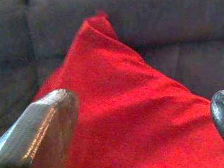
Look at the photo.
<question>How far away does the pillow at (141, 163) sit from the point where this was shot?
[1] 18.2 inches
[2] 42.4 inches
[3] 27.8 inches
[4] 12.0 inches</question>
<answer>1</answer>
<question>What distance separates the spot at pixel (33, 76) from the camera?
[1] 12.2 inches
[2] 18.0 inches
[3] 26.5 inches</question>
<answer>3</answer>
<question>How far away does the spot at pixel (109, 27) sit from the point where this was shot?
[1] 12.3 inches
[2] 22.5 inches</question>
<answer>2</answer>
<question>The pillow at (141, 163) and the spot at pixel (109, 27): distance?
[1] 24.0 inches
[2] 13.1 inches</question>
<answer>2</answer>
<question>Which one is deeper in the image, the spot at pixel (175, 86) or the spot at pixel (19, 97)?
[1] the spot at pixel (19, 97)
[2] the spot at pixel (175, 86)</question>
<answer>1</answer>
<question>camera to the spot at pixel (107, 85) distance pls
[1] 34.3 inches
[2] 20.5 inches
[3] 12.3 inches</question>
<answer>2</answer>
